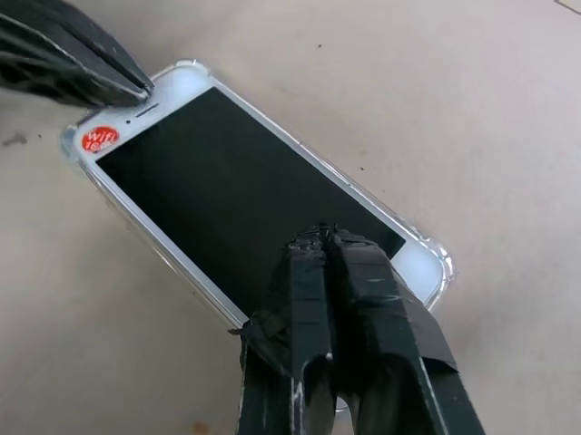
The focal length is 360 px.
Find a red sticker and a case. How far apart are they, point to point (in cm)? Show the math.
Red sticker: pixel (100, 138), depth ~ 12.3 cm
Case: pixel (204, 289), depth ~ 10.1 cm
Offset in the image plane ~ 6.3 cm
Depth offset = 12.3 - 10.1 = 2.2 cm
Straight-line distance = sqrt(offset in the image plane**2 + depth offset**2) = sqrt(6.3**2 + 2.2**2) = 6.7 cm
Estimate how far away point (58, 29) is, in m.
0.109
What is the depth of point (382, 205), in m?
0.115
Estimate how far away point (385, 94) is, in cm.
14.9
